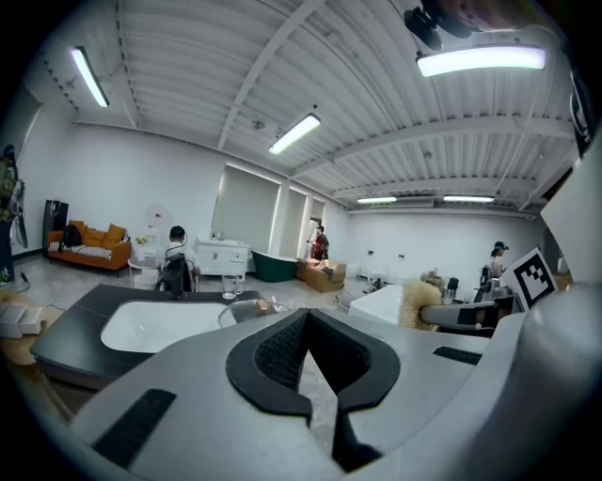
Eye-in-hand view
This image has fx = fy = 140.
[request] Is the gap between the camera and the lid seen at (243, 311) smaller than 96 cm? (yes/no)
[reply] yes
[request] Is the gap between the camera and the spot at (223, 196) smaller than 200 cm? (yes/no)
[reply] no
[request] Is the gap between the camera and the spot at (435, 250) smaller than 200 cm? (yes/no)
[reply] no
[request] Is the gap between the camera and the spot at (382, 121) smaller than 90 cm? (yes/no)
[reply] no
